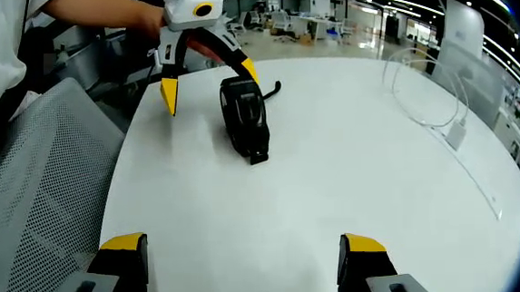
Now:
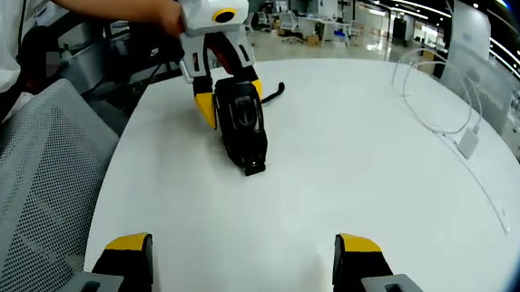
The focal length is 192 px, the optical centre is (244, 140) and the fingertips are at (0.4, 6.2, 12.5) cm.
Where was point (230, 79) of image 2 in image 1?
[235, 78]
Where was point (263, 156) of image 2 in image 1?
[266, 147]
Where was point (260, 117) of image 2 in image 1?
[263, 112]
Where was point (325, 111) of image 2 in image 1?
[320, 107]
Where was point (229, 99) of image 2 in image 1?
[235, 96]
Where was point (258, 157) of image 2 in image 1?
[261, 148]
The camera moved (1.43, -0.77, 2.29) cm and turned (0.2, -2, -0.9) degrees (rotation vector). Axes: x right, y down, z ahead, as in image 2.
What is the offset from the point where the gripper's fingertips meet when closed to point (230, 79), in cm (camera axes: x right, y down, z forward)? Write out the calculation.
In image 1: (235, 78)
Lens distortion: small
Without the rotation = (235, 78) rotated by (-0.2, 2, 0.9) degrees = (243, 79)
Disparity in x = 243 - 230 = 13 px
Pixels from centre = 243 - 244 = -1 px
Depth = (focal length * move right - pixels from centre * move ahead) / disparity = (192 * 1.43 - (-1) * 2.29) / 13 = (274.56 - (-2.29)) / 13 = 276.85 / 13 = 21.3 cm
Right of the camera: about -1.7 cm
Down from the camera: about -7.1 cm
From the fingertips = (right, down, depth) - fingertips = (-1.7, -7.1, 21.3) - (0.4, 6.2, 12.5) = (-2.1, -13.3, 8.8) cm
Between the fingers? no
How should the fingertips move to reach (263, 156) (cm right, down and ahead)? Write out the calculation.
In image 1: (266, 147)
Lens distortion: small
Without the rotation = (266, 147) rotated by (-0.2, 2, 0.9) degrees = (273, 148)
Disparity in x = 273 - 263 = 10 px
Pixels from centre = 273 - 244 = 29 px
Depth = (focal length * move right - pixels from centre * move ahead) / disparity = (192 * 1.43 - 29 * 2.29) / 10 = (274.56 - 66.41) / 10 = 208.15 / 10 = 20.8 cm
Right of the camera = (x - centre x) * depth / focal length = (263 - 244) * 20.8 / 192 = 2.1 cm
Down from the camera = (y - centre y) * depth / focal length = (156 - 140) * 20.8 / 192 = 1.7 cm
From the fingertips = (right, down, depth) - fingertips = (2.1, 1.7, 20.8) - (0.4, 6.2, 12.5) = (1.7, -4.5, 8.3) cm
Between the fingers? no
